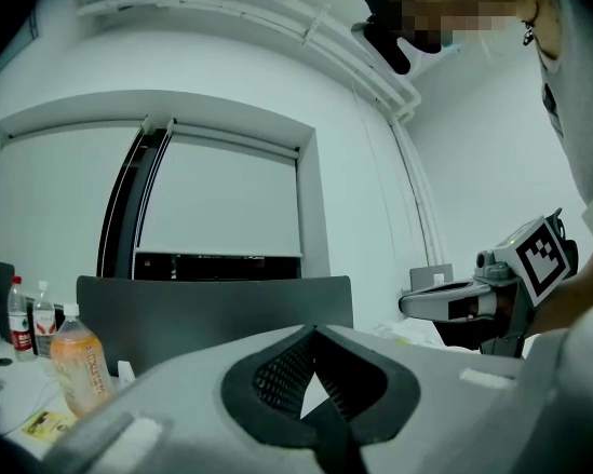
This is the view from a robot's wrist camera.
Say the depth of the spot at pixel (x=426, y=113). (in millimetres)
~1324 millimetres

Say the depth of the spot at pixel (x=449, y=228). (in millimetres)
~1126 millimetres

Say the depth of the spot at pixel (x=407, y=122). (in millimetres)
~1537 millimetres

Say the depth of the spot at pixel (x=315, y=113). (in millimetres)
~843 millimetres

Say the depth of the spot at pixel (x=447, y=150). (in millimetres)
~1155 millimetres

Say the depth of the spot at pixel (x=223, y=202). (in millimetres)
~686 millimetres

